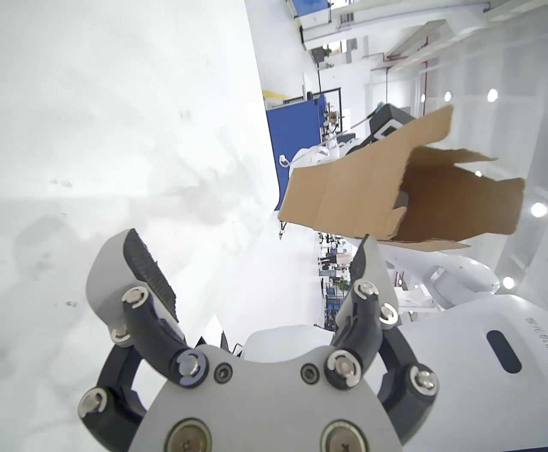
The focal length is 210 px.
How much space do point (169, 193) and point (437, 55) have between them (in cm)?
792.6

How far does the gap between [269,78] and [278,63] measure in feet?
2.798

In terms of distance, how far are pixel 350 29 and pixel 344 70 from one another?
1.044 metres

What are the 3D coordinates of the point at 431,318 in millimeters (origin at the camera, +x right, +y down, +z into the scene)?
(324, 171, 385)

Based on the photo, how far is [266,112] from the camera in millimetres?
1118

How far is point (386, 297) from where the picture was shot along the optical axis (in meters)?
0.090

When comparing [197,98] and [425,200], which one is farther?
[197,98]

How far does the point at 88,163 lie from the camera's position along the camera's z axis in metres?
0.163

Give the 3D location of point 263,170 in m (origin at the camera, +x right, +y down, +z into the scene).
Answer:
(-0.010, -0.173, 0.586)

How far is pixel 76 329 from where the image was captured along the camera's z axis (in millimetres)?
146

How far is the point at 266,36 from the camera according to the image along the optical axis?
9.342 feet

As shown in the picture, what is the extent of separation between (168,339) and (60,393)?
151 millimetres

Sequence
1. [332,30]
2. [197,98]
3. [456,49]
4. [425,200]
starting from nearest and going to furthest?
[425,200] → [197,98] → [456,49] → [332,30]

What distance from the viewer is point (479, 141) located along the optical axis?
399.8 cm

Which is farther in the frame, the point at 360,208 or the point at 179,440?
the point at 360,208

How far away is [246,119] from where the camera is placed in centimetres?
49.3

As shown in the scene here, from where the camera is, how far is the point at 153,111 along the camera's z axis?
0.750 ft

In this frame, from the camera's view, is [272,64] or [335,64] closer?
[272,64]

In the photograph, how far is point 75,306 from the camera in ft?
0.484

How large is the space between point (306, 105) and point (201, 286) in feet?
3.592

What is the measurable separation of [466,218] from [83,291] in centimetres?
30.4

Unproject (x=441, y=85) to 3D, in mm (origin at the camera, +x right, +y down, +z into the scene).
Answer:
(4563, -3815, 4933)

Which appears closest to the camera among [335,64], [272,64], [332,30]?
[272,64]
